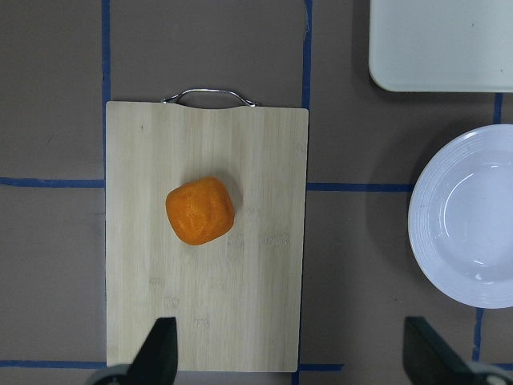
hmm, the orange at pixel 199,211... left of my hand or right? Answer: Left
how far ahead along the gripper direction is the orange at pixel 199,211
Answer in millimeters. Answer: 230 millimeters
